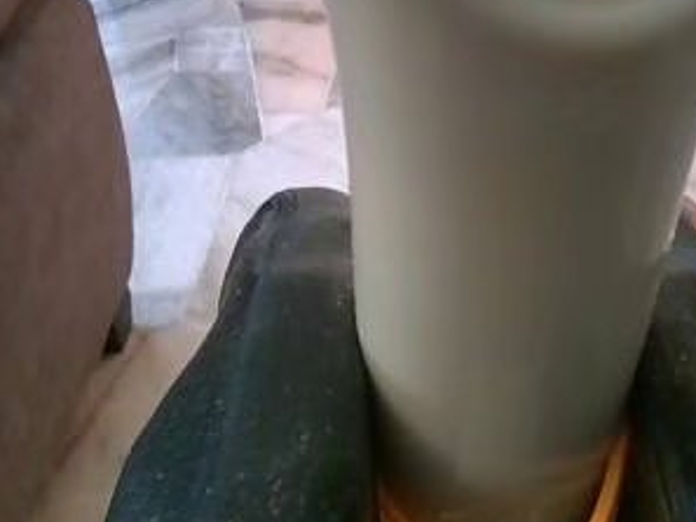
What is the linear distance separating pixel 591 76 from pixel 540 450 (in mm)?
26

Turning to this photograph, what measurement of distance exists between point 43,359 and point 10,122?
20.5 cm

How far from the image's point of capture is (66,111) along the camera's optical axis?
868 millimetres

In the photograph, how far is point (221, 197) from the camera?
4.322 feet

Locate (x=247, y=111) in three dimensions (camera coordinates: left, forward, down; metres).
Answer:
(0.155, 1.465, -0.232)

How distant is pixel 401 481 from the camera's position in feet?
0.234

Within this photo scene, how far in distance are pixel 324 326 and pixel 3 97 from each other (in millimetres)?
801

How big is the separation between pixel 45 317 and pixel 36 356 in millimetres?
35

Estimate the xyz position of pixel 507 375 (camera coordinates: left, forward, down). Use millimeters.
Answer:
(-10, 61, 7)

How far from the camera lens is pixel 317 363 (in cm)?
6.6

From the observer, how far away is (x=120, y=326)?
1106 mm

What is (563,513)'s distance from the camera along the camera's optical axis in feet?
0.240

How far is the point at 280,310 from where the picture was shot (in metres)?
0.070

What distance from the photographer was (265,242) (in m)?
0.080

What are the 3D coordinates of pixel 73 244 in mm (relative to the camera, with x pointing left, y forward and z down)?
(249, 885, -17)

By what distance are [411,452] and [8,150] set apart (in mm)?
790

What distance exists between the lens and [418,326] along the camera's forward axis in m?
0.061
